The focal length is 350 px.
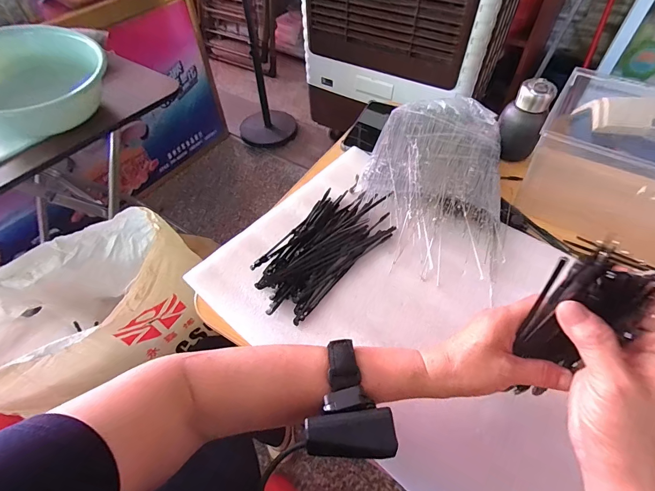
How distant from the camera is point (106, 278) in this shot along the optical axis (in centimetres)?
75.5

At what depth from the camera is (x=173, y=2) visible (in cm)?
132.6

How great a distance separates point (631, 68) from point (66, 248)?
6.282ft

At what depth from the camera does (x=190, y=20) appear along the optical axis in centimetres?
139.8

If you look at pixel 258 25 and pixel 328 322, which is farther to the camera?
pixel 258 25

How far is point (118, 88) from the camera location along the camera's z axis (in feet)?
2.70

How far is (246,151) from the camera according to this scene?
70.01 inches

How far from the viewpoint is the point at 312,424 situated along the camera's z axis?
0.885 feet

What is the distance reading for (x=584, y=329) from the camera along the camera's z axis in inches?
9.23

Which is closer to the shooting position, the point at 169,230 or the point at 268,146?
the point at 169,230

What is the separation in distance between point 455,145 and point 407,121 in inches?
3.80

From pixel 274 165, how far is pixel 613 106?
126.5 cm

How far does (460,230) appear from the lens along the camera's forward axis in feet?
1.59

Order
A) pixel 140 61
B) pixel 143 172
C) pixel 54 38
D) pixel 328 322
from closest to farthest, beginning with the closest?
pixel 328 322, pixel 54 38, pixel 140 61, pixel 143 172

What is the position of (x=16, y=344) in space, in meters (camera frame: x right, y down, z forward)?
(-0.604, 0.192, 0.678)

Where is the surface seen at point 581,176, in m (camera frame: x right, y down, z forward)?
(0.383, -0.104, 0.526)

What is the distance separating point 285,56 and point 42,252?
1.94 meters

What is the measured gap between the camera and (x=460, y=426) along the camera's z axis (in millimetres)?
366

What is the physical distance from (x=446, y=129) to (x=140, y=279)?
22.22 inches

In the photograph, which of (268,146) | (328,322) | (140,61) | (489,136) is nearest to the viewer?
(328,322)

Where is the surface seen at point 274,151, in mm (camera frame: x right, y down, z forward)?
(-276, -484, 1805)

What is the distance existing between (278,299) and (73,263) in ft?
1.66
